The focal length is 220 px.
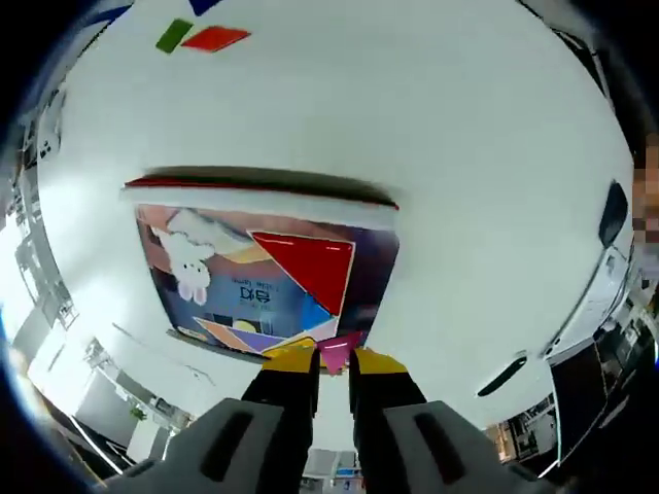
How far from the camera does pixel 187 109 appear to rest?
10.4 cm

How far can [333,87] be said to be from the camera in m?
0.101

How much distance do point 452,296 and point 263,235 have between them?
15.7cm

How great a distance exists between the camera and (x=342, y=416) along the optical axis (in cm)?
30.6

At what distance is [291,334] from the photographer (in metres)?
0.166

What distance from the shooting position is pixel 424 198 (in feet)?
0.423

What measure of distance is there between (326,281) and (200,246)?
90 millimetres

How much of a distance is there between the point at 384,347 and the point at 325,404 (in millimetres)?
180

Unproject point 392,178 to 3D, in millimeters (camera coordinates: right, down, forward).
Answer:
(36, -43, 125)

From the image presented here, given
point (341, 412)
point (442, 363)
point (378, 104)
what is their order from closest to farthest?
point (378, 104), point (442, 363), point (341, 412)

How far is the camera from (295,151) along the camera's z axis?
0.121 metres

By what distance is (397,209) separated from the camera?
11.7 centimetres

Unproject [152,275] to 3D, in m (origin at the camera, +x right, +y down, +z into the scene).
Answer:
(-0.162, 0.024, 0.144)

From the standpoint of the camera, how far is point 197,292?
0.149 metres

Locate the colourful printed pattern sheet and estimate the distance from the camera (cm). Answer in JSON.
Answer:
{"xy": [221, 274], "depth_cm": 13.9}

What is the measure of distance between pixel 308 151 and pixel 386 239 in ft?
0.229

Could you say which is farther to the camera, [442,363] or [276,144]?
[442,363]
